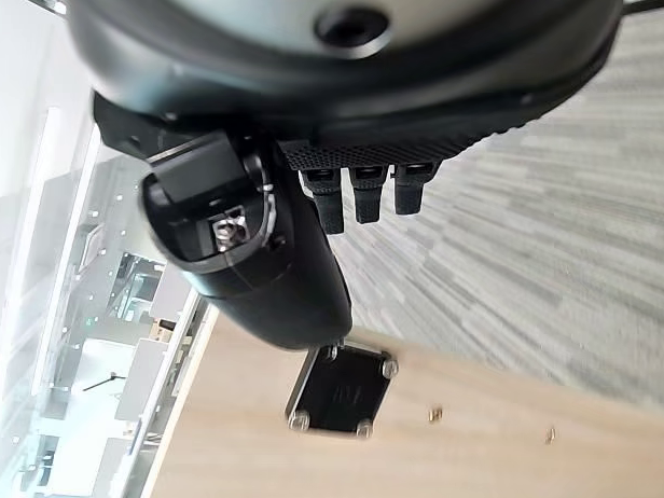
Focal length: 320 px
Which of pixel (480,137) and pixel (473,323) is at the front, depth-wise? Pixel (480,137)
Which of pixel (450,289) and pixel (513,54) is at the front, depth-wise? Pixel (513,54)
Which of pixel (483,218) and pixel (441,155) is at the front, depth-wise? Pixel (441,155)
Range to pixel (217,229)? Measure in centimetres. 6.1 centimetres
